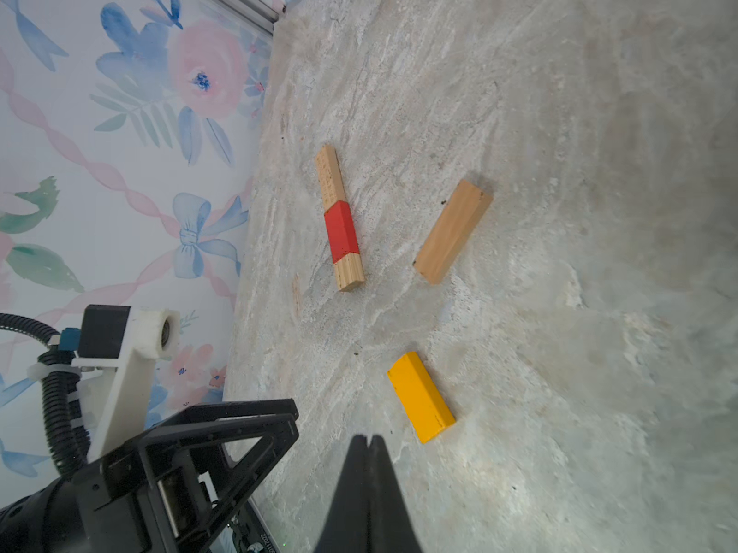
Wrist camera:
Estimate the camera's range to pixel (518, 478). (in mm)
Approx. 208 mm
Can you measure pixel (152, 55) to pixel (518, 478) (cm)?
Approx. 68.1 cm
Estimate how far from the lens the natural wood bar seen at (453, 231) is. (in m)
Approx. 0.243 m
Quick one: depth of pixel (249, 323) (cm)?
Approx. 53.1 cm
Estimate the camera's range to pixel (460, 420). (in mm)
Approx. 241 mm
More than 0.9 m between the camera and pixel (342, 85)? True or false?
False
